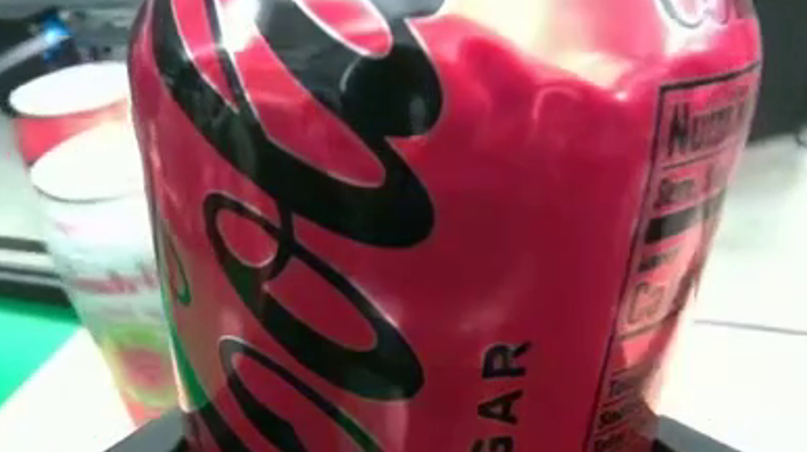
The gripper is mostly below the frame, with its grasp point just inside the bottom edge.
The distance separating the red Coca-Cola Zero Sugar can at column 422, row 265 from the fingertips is 59mm.
